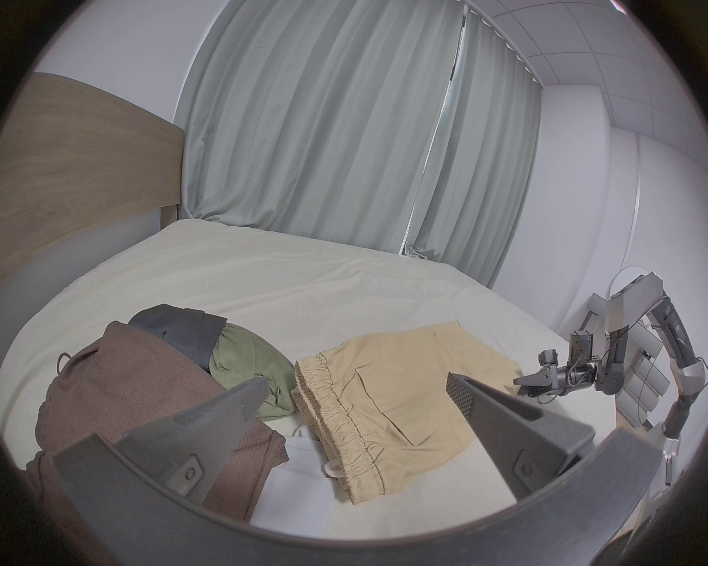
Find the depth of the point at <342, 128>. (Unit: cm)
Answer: 88.2 centimetres.
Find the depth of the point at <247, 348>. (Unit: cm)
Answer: 22.3 centimetres.
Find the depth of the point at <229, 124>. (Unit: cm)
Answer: 68.5 centimetres.
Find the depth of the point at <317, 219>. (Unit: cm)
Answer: 111.0 centimetres.
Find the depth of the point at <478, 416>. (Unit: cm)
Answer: 6.2 centimetres.
